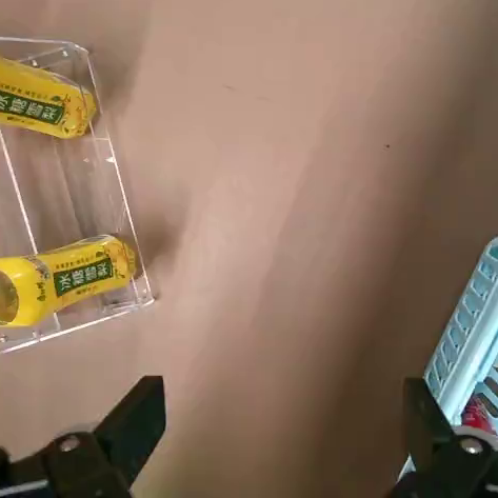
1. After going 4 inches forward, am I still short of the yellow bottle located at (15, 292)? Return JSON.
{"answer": true}
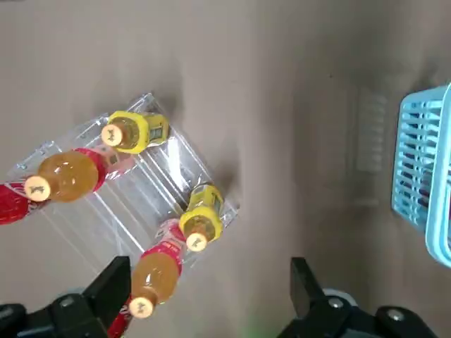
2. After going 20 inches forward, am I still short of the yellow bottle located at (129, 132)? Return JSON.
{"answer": false}
